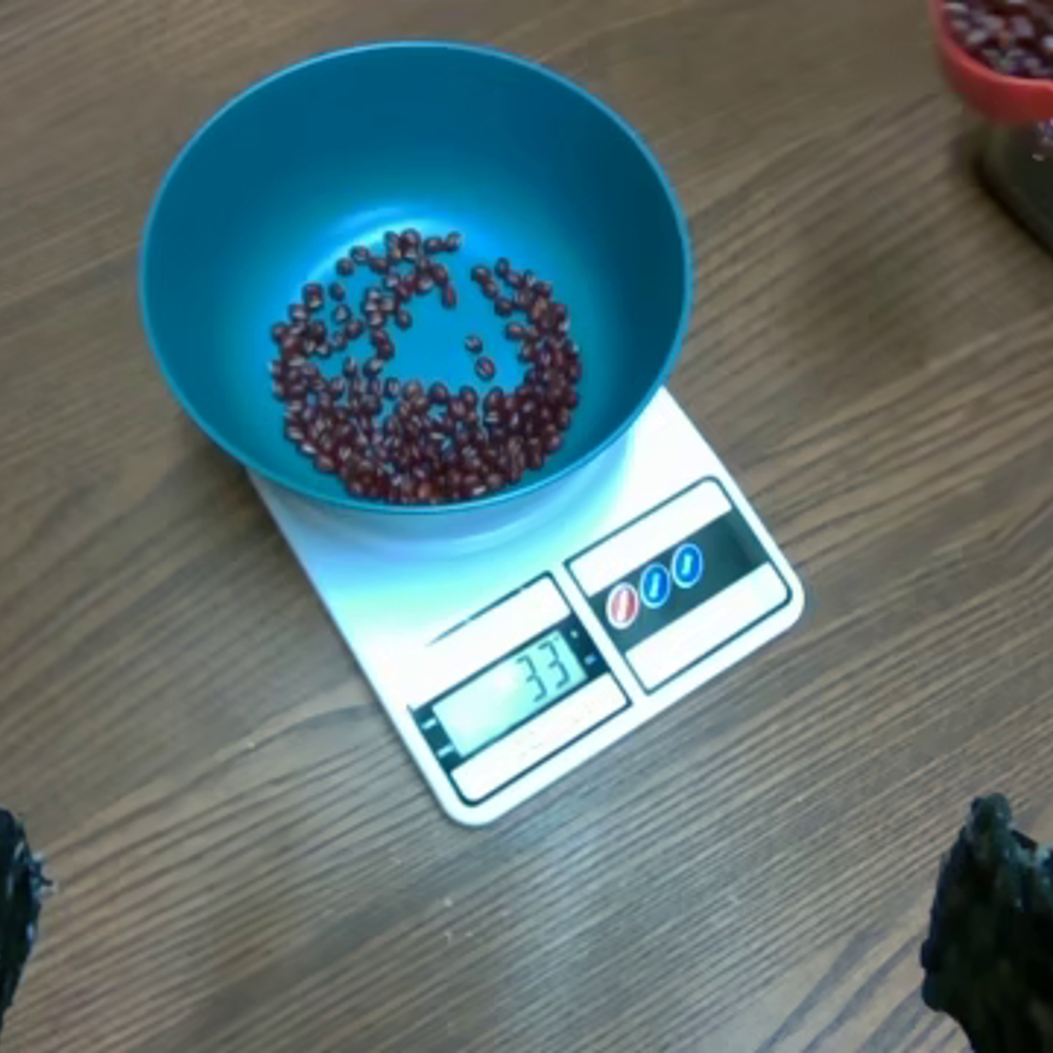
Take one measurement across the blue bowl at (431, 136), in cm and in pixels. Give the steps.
Real span: about 16.6 cm
Edge pixels: (141, 277), (691, 277)
Span in the image = 691 - 141 = 550 px
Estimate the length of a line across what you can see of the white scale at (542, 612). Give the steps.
Real span: about 15.1 cm
Edge pixels: (359, 659), (713, 454)
Span in the image = sqrt((713 - 359)^2 + (659 - 454)^2) = 409 px
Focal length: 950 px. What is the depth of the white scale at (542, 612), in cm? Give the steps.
Distance from the camera = focal length * real span / span in the image = 950 * 15.1 / 409 = 35.1 cm
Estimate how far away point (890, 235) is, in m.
0.422
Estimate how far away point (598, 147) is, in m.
0.317
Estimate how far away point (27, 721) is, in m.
0.336
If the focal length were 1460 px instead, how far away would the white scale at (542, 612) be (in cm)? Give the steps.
Distance from the camera = focal length * real span / span in the image = 1460 * 15.1 / 409 = 53.9 cm
